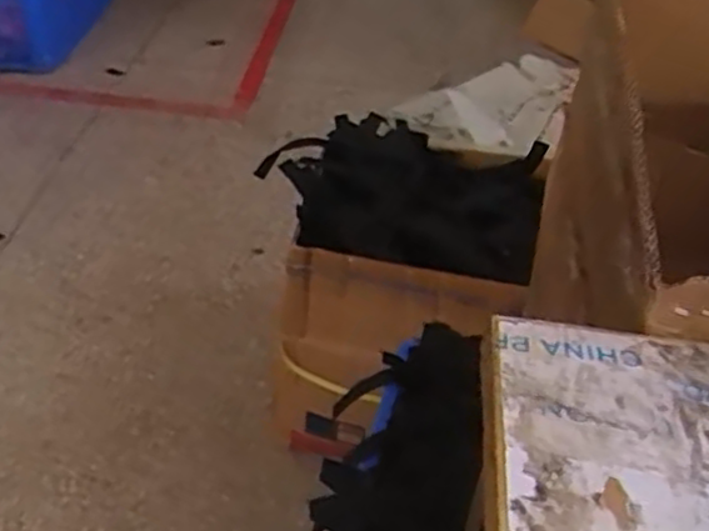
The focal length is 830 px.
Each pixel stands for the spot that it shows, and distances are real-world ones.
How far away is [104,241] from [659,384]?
1.435 metres

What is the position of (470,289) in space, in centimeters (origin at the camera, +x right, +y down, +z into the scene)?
(14.7, 3.0, 106.7)

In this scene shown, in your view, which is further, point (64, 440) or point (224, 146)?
point (224, 146)

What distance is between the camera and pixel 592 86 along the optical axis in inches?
27.40

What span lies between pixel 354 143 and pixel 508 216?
25.0 cm

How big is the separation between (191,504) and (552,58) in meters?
1.632

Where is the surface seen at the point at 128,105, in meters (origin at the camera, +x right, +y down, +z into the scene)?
(-0.534, -0.378, 1.945)

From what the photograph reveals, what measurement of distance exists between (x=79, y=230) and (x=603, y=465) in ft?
4.904

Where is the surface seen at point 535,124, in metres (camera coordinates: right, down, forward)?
(0.448, -0.350, 2.083)

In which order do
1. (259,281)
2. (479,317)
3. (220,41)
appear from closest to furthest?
(479,317) → (259,281) → (220,41)

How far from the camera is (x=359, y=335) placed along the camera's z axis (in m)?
1.118

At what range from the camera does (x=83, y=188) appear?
1.810m

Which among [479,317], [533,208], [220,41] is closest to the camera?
[479,317]

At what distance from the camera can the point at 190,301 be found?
1588 millimetres

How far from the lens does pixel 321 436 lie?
1263mm

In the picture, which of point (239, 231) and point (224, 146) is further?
point (224, 146)

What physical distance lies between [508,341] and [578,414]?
59mm

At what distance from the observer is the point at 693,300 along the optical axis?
462 mm

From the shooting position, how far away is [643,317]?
1.581 feet

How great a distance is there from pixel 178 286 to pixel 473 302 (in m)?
0.741

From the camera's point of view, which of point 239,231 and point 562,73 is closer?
point 239,231

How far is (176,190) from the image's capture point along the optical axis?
186.4cm

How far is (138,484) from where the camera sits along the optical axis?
4.101ft
